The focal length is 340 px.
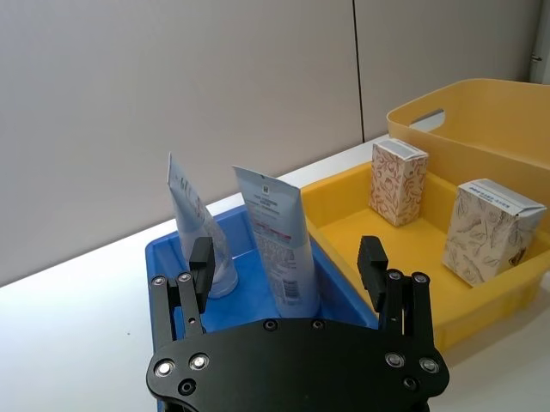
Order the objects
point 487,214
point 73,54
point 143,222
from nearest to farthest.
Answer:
point 487,214
point 73,54
point 143,222

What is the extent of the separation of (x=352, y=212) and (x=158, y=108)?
0.312m

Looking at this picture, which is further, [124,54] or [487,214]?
[124,54]

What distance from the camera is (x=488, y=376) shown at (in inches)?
11.11

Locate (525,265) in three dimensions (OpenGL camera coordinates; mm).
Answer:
(216, -50, -288)

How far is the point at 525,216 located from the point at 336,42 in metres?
0.396

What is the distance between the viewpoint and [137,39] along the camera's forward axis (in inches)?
16.38

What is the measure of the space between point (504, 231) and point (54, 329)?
49.6cm

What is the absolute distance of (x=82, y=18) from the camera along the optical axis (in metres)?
0.382

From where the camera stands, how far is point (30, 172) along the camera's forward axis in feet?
1.424

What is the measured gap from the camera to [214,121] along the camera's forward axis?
518 millimetres

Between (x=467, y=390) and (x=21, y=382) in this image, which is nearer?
(x=467, y=390)

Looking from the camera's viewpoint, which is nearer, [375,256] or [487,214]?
[375,256]

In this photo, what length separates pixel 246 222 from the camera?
0.448 m

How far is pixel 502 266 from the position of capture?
317 mm

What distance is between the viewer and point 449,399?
270 mm

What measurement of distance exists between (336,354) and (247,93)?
1.540ft

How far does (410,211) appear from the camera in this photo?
44.9cm

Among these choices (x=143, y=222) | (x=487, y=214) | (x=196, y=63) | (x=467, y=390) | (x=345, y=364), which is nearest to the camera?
(x=345, y=364)

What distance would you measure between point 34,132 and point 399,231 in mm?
481

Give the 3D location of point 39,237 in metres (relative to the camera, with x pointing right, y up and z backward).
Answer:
(-0.338, -0.043, -0.481)

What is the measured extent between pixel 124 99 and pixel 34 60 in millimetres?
101

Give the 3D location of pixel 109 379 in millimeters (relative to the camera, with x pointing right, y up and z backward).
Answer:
(-168, -177, -342)
